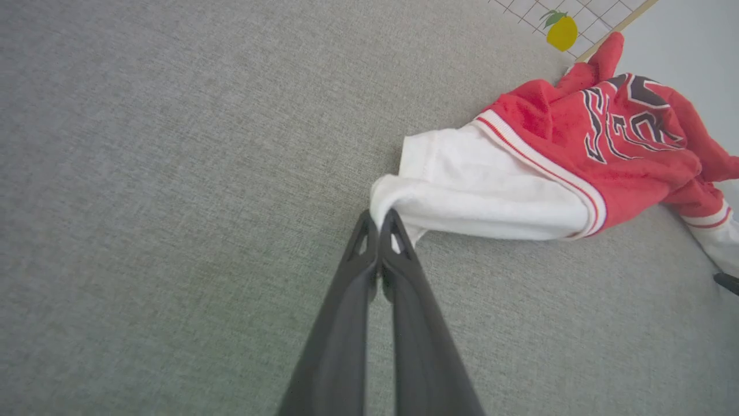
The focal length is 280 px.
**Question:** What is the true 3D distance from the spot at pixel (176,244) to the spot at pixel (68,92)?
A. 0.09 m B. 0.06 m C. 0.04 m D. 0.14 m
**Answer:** A

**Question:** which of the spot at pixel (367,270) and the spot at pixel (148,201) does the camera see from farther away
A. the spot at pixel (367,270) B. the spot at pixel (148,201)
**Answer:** B

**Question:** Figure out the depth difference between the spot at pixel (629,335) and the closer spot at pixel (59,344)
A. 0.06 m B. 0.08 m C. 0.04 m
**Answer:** B

